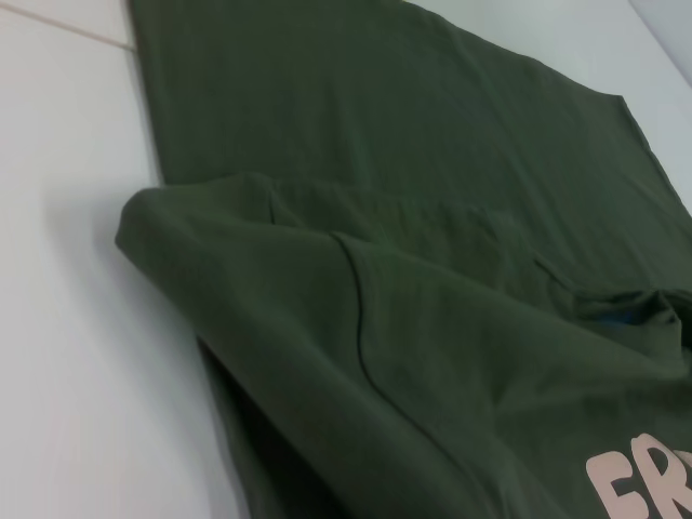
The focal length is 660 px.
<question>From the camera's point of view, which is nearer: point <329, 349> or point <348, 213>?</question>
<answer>Point <329, 349></answer>
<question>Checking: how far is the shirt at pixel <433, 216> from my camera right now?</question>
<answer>Around 33.7 cm</answer>
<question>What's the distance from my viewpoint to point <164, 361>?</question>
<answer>Around 20.8 cm</answer>
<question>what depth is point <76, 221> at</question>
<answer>Around 21.8 cm</answer>
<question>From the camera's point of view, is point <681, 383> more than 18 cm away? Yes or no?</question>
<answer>Yes</answer>
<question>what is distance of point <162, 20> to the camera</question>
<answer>Around 30.6 cm</answer>
